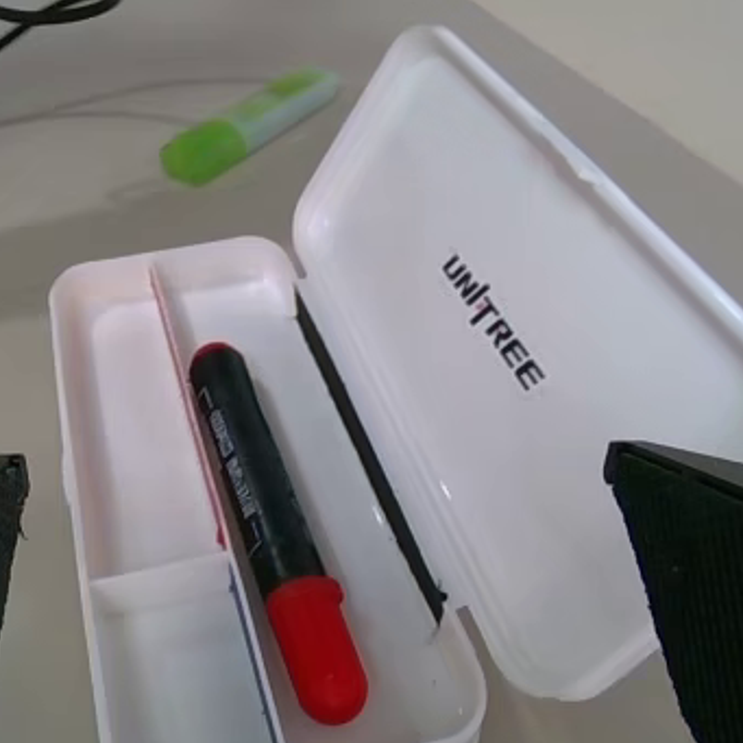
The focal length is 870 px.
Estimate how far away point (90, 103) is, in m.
0.432
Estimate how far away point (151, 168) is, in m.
0.388
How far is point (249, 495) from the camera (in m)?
0.235
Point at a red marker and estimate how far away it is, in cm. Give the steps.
Pixel: (299, 591)
Edge pixels: (242, 546), (306, 523)
Span in pixels = sqrt((306 - 242)^2 + (546 - 523)^2) = 68 px
Actual span: about 1.8 cm
Distance = focal length * actual span / span in pixels = 870 * 1.8 / 68 = 23.0 cm
